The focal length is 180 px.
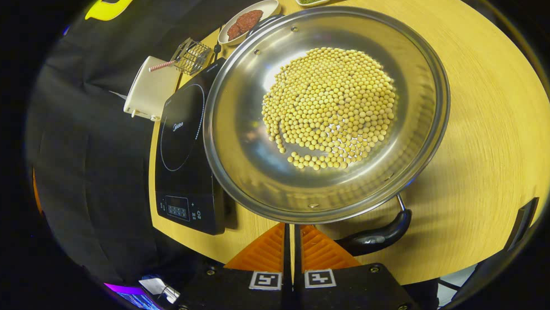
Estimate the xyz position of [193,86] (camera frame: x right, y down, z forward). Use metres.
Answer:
(-0.178, -0.164, 0.329)

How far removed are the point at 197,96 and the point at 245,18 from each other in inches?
11.66

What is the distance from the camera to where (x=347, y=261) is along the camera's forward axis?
0.078 meters

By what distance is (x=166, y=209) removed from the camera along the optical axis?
341mm

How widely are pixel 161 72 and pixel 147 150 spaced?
29.76 inches

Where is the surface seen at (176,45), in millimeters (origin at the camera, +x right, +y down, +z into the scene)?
(-427, -511, 529)

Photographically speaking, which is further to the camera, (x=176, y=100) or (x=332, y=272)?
(x=176, y=100)

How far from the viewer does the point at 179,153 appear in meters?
0.319

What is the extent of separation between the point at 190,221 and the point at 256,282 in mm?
278

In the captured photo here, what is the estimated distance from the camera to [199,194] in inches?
10.70

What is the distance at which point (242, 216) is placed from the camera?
0.887 feet

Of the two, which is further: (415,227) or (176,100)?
(176,100)

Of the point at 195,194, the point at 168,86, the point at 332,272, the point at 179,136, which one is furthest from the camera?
the point at 168,86

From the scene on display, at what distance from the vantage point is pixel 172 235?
1.404ft

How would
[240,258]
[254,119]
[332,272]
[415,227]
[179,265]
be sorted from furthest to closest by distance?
[179,265] → [254,119] → [415,227] → [240,258] → [332,272]

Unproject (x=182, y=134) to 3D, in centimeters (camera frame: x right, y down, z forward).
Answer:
(-18.4, -4.4, 32.0)

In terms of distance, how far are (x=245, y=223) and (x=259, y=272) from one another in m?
0.211

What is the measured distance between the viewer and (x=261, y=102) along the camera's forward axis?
0.239m

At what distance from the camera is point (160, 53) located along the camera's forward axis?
532 mm

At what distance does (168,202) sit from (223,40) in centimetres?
49.2

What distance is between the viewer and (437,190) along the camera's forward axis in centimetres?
12.9

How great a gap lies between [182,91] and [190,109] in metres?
0.086

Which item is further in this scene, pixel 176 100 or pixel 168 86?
pixel 168 86
